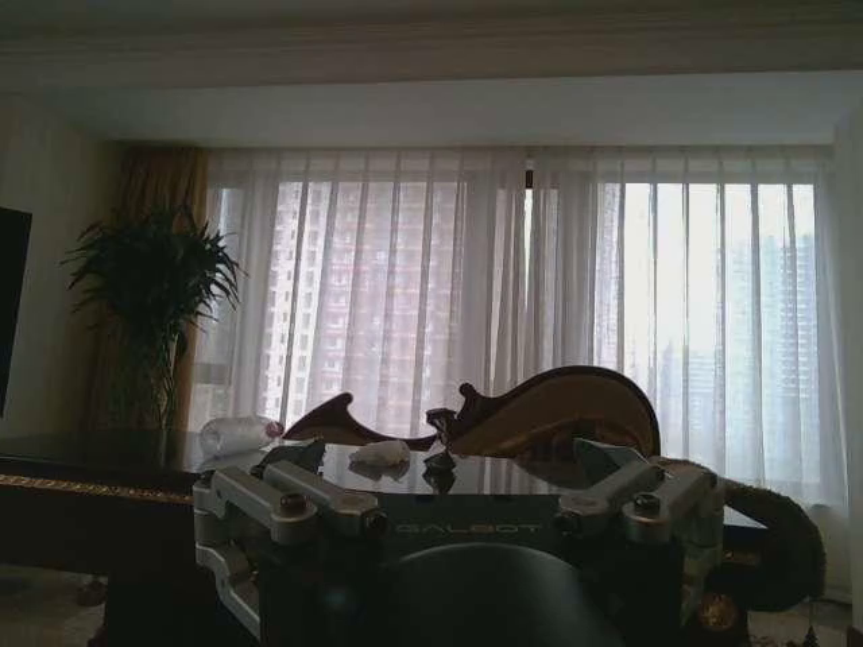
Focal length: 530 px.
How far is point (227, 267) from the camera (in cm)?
272.1
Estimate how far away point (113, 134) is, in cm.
299.3
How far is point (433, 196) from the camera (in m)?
3.04
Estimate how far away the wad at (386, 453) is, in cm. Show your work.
Real span: about 10.1 cm
Endpoints: (351, 457), (408, 452)
Apparent span = sqrt((408 - 351)^2 + (457 - 452)^2) = 57 px
Distance from the camera = focal length * real span / apparent span = 530 * 10.1 / 57 = 93.9 cm
